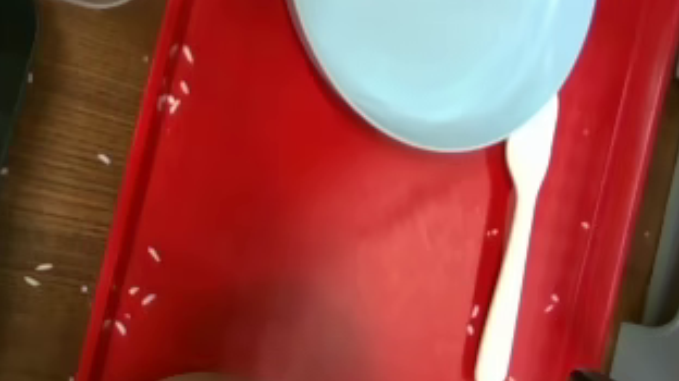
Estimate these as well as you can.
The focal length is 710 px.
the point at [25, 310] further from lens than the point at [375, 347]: No.
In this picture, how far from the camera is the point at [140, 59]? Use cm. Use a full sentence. The distance between the camera and the point at [140, 59] comes out to 26.5cm.
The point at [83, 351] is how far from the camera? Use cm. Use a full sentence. The depth of the point at [83, 351] is 26.3cm.
